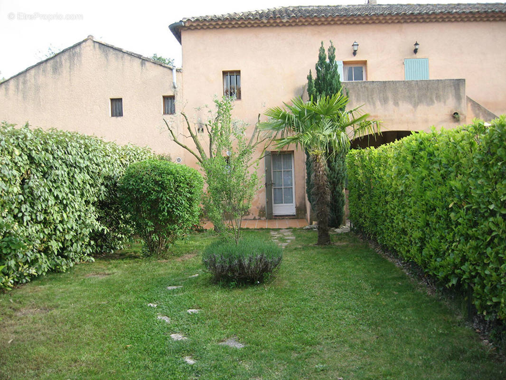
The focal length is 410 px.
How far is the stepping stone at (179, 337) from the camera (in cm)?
409.0
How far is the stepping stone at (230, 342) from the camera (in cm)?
389.5
